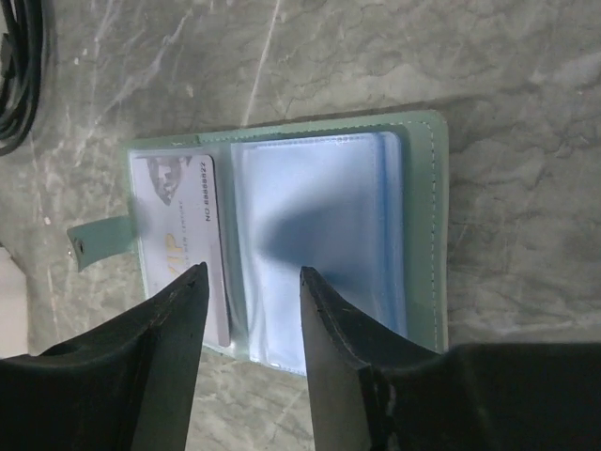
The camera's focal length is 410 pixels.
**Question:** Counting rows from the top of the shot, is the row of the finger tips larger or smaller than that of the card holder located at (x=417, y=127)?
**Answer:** Larger

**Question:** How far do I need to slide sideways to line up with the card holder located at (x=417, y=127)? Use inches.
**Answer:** Right: 1.9 inches

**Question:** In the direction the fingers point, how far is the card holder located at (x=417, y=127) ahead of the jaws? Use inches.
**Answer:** About 0.6 inches

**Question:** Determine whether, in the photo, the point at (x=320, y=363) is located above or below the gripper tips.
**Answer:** Below

